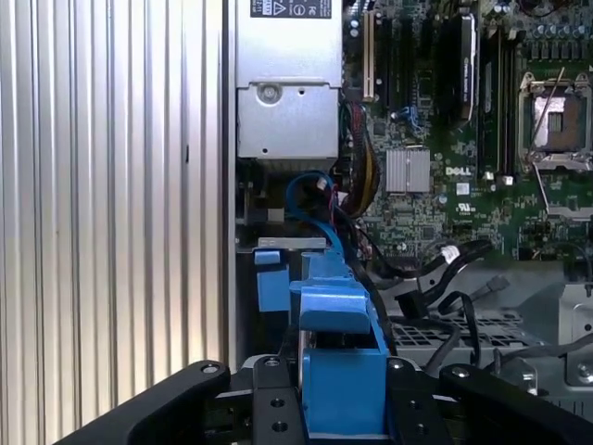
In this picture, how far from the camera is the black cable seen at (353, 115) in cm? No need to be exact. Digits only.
30
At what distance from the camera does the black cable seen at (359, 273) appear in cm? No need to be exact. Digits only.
28
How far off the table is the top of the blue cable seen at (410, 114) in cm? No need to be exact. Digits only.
4
